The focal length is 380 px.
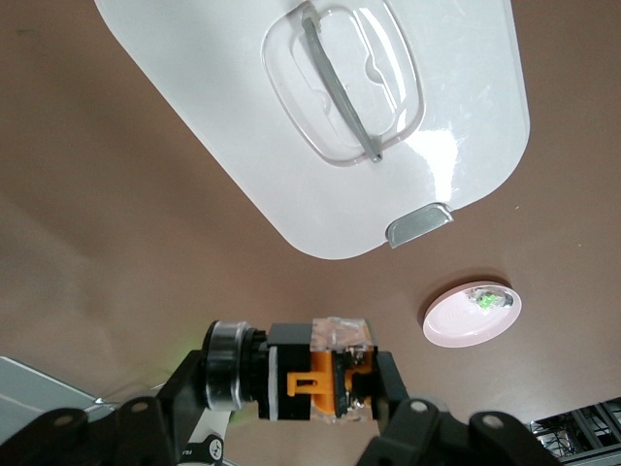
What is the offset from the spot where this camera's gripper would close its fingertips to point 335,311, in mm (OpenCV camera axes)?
(50, 73, 524)

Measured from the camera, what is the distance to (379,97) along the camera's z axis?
282mm

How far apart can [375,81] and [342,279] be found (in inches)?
15.95

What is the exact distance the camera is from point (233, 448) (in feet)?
3.401

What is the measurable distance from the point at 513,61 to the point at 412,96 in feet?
0.245

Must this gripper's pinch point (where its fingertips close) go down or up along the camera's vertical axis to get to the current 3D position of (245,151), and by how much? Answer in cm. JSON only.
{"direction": "up", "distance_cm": 13.1}

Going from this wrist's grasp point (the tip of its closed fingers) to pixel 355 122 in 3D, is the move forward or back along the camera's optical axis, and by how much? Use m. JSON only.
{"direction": "forward", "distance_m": 0.093}

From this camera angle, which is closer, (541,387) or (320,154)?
(320,154)

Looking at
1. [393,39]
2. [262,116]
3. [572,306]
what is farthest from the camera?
[572,306]

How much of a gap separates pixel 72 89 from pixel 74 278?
304 millimetres

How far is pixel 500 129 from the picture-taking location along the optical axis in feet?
1.001

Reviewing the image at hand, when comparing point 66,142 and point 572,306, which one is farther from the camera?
point 572,306

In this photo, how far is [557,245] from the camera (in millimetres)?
628

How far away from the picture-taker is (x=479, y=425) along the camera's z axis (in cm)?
10.2

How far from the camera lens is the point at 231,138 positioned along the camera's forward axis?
294 millimetres

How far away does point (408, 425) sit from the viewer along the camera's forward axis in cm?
10.3

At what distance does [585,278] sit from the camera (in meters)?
0.691

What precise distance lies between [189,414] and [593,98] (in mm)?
562

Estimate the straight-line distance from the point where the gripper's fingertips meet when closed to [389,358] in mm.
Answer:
45

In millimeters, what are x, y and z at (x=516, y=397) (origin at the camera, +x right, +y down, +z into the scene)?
(541, 428, 994)

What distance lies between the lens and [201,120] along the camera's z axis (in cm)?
28.4

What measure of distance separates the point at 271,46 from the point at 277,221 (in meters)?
0.151

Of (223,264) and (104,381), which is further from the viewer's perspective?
(104,381)

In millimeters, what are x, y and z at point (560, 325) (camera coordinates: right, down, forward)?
(522, 187, 788)

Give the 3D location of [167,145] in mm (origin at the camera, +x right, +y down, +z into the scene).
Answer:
(-177, -112, 454)

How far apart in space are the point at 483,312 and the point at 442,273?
0.140 meters

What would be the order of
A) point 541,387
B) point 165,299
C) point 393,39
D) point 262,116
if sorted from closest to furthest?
point 393,39
point 262,116
point 165,299
point 541,387
